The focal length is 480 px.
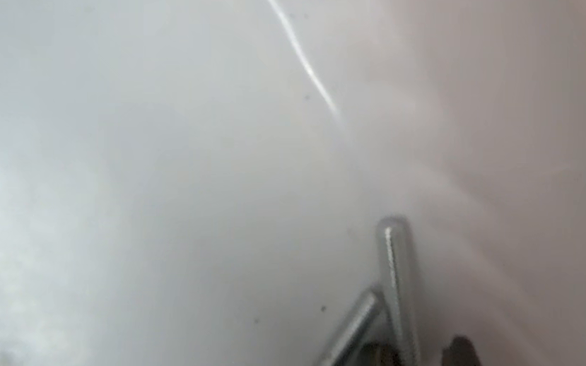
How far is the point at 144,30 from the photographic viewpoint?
8.3 centimetres

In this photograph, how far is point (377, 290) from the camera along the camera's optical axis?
0.099 metres

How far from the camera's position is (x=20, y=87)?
3.29 inches

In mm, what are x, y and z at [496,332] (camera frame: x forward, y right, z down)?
(107, 47, 32)

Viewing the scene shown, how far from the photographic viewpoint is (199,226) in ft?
0.301

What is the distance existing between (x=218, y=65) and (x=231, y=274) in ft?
0.116

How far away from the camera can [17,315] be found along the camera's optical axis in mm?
93

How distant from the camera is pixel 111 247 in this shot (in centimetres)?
9.2

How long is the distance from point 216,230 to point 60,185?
0.025 metres

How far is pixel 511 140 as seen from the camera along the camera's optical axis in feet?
0.314

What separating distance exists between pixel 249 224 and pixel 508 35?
62mm

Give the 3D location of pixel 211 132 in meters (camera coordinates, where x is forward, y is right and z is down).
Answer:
(0.088, -0.013, -0.009)

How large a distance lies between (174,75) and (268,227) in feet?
0.098

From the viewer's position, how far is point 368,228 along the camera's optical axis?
9.5cm

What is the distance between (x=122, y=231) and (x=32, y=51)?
0.098ft

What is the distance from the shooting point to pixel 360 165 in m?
0.092

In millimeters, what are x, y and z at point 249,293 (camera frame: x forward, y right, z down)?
(96, -6, 18)

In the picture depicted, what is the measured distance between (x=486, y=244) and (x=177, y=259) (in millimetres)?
62
